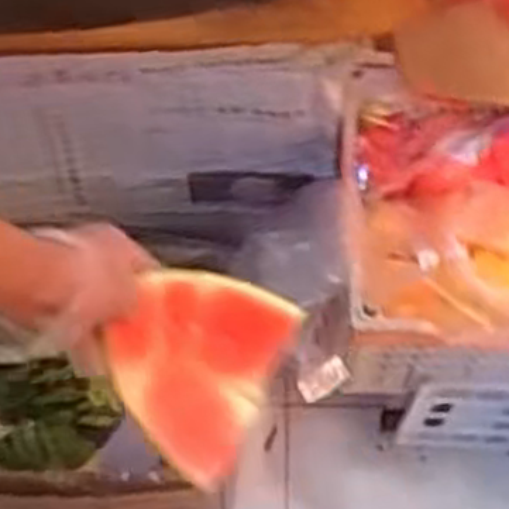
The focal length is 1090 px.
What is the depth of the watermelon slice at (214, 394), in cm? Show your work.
Endpoints: (274, 294), (185, 480)
Physical size ≈ 15.8 cm
Apparent size = √((274 − 185)² + (480 − 294)²) = 206 px
Depth = focal length × physical size / apparent size = 1090 × 15.8 / 206 = 83.6 cm
